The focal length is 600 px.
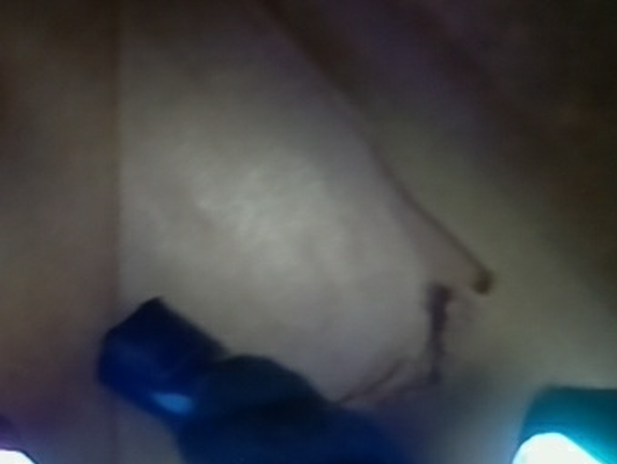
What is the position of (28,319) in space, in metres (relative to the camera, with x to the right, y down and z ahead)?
(-0.043, 0.014, 0.089)

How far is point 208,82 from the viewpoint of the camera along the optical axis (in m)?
0.095

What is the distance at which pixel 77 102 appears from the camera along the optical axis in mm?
91

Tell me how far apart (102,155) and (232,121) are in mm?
21

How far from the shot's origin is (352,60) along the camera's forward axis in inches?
3.92

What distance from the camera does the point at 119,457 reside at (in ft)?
0.298

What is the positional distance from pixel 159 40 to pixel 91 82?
1.3 centimetres

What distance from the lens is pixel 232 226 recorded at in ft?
0.314

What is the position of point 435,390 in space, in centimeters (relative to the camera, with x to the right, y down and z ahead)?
(2.1, 2.6, 10.2)

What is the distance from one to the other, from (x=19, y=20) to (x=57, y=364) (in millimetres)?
54

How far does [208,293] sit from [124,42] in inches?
1.66

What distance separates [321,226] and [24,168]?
48 millimetres

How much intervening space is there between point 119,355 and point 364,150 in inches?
2.01

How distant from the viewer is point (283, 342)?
97 millimetres

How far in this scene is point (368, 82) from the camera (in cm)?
10.0

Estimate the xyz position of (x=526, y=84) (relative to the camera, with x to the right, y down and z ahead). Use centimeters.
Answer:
(3.7, -2.5, 10.6)

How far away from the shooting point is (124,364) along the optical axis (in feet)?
0.293

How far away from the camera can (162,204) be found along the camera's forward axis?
9.4cm
